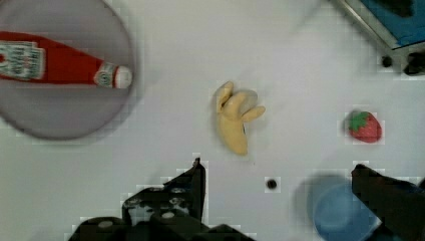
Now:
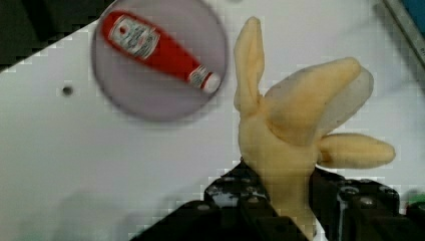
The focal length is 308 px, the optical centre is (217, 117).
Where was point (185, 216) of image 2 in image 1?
on the gripper
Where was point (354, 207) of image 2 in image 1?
on the gripper
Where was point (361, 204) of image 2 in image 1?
on the gripper
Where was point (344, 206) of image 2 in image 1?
on the gripper
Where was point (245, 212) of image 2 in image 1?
on the gripper
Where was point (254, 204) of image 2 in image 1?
on the gripper
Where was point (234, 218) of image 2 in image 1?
on the gripper
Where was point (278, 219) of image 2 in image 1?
on the gripper
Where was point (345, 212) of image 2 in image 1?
on the gripper
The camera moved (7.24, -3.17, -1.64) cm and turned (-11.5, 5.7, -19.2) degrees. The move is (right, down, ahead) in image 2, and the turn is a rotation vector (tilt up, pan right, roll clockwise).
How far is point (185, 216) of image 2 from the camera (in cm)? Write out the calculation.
In image 1: it moves with the camera, so can't triangulate
Depth by eye ≈ 10.1 cm
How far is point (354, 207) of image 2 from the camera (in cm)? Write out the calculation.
In image 1: it moves with the camera, so can't triangulate
Depth by eye ≈ 11.4 cm
